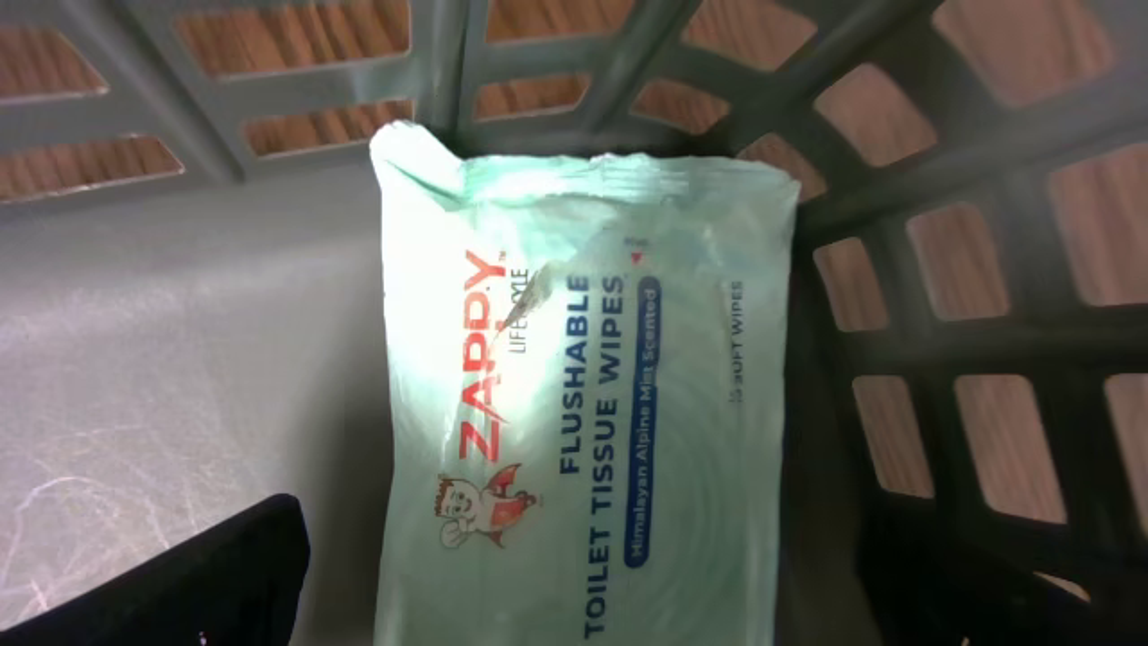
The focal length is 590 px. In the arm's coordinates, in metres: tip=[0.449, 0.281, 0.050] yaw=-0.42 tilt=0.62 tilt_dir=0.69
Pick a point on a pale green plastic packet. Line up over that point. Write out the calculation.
Pale green plastic packet: pixel (587, 271)
Where the gripper would land: (567, 525)
Offset right in the picture ≈ 0.003 m
Offset up in the picture ≈ 0.043 m
Picture right, in the arm's axes = (cos(yaw), sin(yaw)) = (cos(-0.42), sin(-0.42)) = (0.913, -0.408)
Picture up, in the arm's axes = (-sin(yaw), cos(yaw)) = (0.408, 0.913)
Move = offset right * picture right + offset up * picture up = 0.003 * (0.913, -0.408) + 0.043 * (0.408, 0.913) = (0.020, 0.038) m
Goal = tip + move = (0.449, 0.281) + (0.020, 0.038) = (0.469, 0.319) m
Length of the move = sqrt(0.020^2 + 0.038^2) = 0.043 m
Lined up before the move (within 0.02 m)? 0.043 >= 0.02, so no
